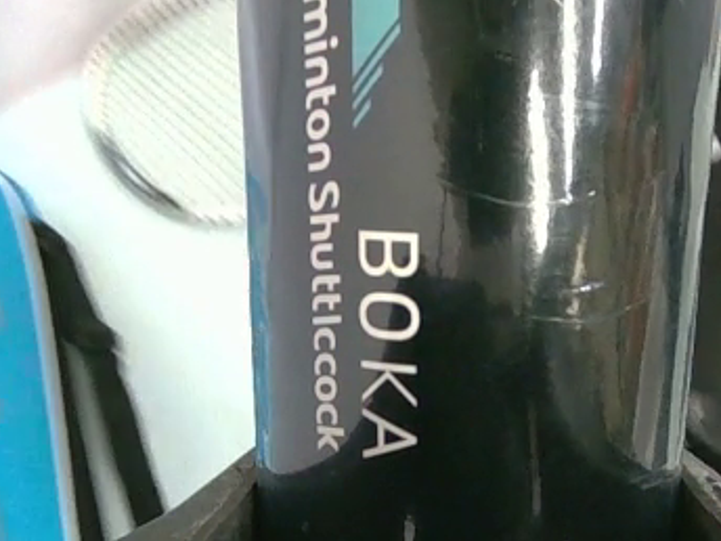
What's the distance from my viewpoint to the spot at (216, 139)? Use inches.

22.5 inches

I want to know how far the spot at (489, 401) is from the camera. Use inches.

3.8 inches

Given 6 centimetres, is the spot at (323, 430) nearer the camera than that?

no

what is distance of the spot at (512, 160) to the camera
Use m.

0.092 metres

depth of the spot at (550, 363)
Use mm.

95 millimetres

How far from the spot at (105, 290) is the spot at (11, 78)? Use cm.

20.2 centimetres

